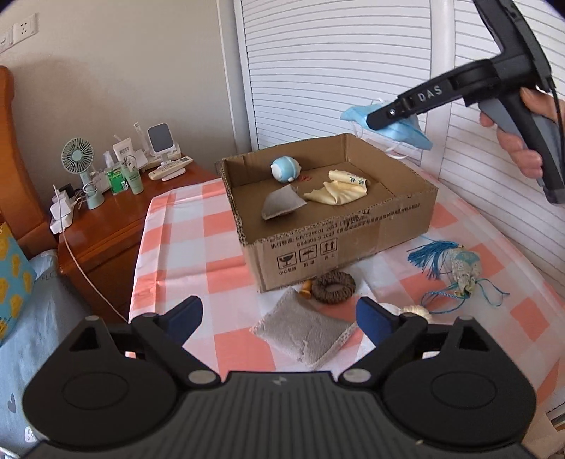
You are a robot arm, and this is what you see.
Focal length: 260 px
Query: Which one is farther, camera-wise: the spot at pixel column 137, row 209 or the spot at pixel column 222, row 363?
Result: the spot at pixel column 137, row 209
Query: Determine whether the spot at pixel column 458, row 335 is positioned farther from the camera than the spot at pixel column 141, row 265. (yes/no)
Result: no
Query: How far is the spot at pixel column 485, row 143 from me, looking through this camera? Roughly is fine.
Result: ~37 centimetres
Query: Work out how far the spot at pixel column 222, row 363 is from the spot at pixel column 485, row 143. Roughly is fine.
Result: ~56 centimetres
